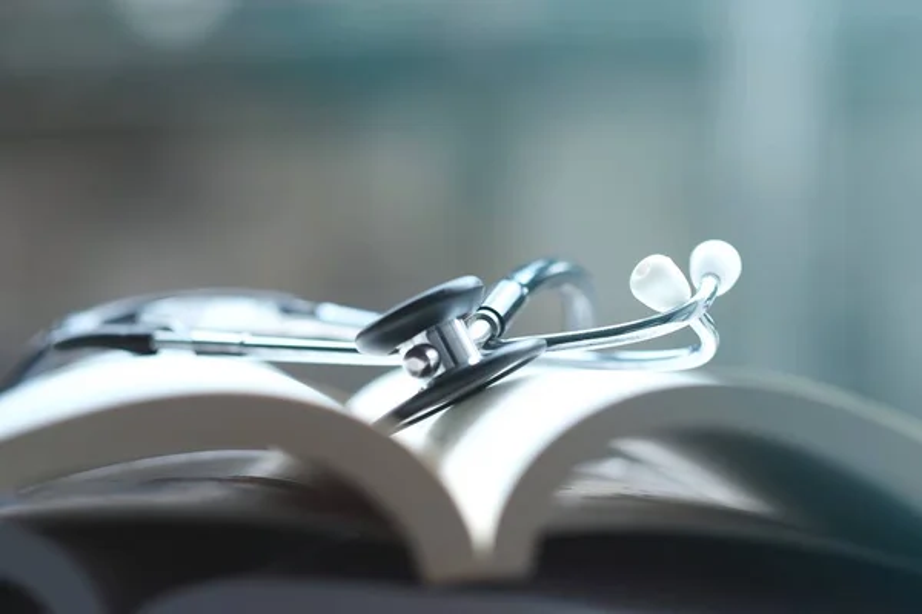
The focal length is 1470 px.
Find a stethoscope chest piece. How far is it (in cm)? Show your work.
Pixel: (441, 349)
Edge pixels: (360, 350), (541, 340)
Span in the image = √((541 − 360)² + (350 − 340)²) = 181 px
Real span ≈ 4.2 cm
Depth = focal length × real span ÷ span in the image = 1470 × 4.2 ÷ 181 = 34.1 cm
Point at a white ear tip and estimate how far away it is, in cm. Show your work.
Pixel: (659, 283)
Edge pixels: (635, 267), (687, 300)
Span in the image = √((687 − 635)² + (300 − 267)²) = 62 px
Real span ≈ 1.5 cm
Depth = focal length × real span ÷ span in the image = 1470 × 1.5 ÷ 62 = 35.6 cm
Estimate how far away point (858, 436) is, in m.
0.319
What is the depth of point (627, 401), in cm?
31.0
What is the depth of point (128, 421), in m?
0.301
